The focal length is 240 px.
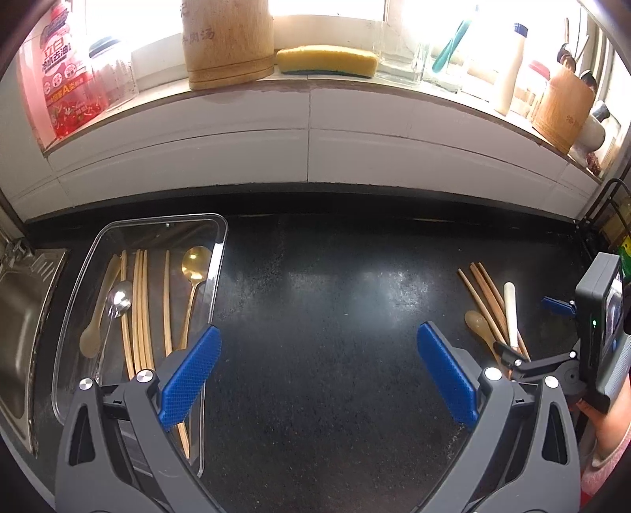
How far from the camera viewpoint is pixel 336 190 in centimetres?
29.2

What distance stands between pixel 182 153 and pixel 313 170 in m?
0.164

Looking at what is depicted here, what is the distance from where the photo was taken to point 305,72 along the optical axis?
19.4 centimetres

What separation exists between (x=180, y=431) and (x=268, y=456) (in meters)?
0.082

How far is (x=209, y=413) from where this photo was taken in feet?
0.561

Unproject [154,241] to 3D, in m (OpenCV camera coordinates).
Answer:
(-0.206, -0.018, 0.259)

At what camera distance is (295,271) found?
265mm

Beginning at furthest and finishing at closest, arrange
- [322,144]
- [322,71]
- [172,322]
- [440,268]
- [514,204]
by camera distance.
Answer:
[514,204] > [440,268] > [322,144] > [172,322] > [322,71]

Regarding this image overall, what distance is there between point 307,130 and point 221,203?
0.143 meters

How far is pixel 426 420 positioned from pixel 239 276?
9.67 inches

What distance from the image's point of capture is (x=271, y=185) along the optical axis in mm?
290

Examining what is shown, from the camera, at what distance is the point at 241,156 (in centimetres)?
25.9

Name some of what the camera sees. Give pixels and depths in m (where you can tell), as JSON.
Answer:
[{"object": "white-handled spoon", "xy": [511, 312], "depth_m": 0.222}, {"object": "clear tray", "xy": [219, 253]}]

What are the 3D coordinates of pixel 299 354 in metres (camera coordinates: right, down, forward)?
(-0.016, 0.092, 0.212)

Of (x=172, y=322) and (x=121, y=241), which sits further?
(x=121, y=241)

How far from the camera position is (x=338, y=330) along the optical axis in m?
0.228

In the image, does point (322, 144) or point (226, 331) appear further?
point (322, 144)

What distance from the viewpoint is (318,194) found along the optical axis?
0.292m
